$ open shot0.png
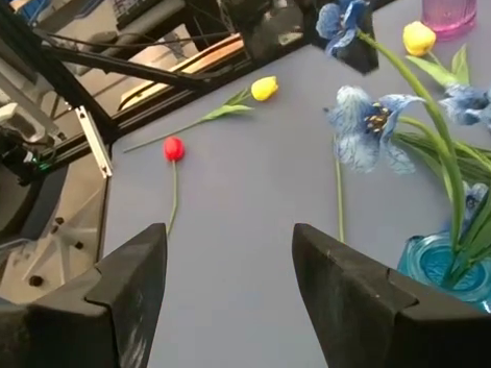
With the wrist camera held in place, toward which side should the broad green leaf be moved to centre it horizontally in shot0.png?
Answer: left
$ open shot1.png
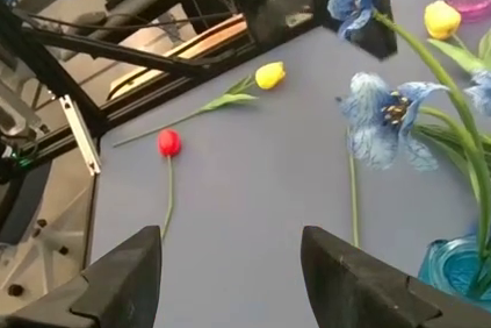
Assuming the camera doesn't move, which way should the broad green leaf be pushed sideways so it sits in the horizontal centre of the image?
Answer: left
